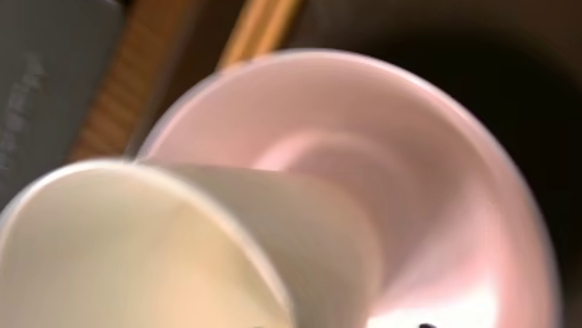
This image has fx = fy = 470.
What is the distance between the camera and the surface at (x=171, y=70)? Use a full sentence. The surface at (x=171, y=70) has a depth from the camera of 19.5 cm.
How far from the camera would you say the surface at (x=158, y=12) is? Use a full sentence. From the look of it, the surface at (x=158, y=12) is 19.9 cm from the camera.
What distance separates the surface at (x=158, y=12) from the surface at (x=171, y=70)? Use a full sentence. The Euclidean distance from the surface at (x=158, y=12) to the surface at (x=171, y=70) measures 2.5 cm.
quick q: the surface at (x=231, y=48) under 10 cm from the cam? No.
